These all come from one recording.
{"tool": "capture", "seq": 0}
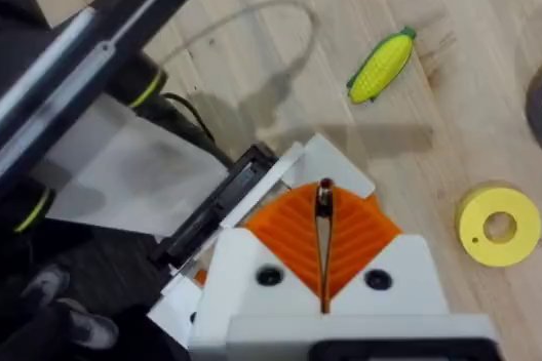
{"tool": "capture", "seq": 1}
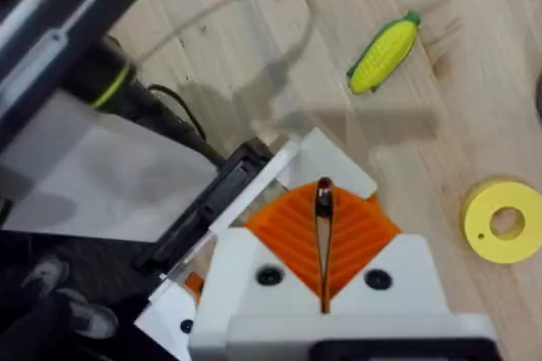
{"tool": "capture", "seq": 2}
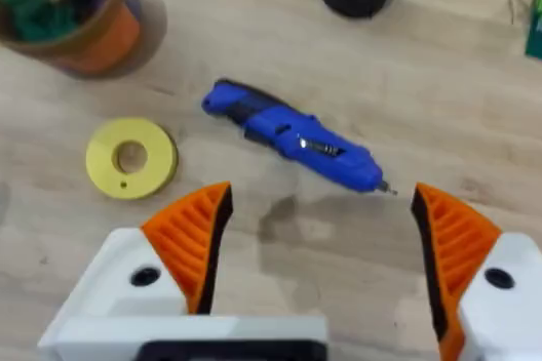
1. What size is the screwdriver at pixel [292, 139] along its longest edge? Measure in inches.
It comes to about 8.0 inches.
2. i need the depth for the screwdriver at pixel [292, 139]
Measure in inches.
About 14.8 inches.
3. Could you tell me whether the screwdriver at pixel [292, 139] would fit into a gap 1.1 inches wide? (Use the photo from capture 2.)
no
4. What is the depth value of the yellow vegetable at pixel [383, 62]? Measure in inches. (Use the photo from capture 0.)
Roughly 15.0 inches.
